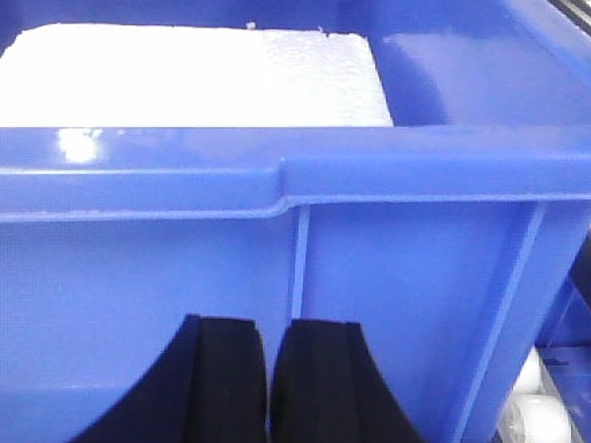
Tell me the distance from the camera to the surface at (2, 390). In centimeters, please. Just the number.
22.7
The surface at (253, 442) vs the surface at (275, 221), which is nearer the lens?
surface at (253, 442)
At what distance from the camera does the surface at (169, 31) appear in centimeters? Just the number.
48.8
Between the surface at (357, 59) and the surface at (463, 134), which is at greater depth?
surface at (357, 59)
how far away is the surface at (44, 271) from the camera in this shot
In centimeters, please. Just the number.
19.3
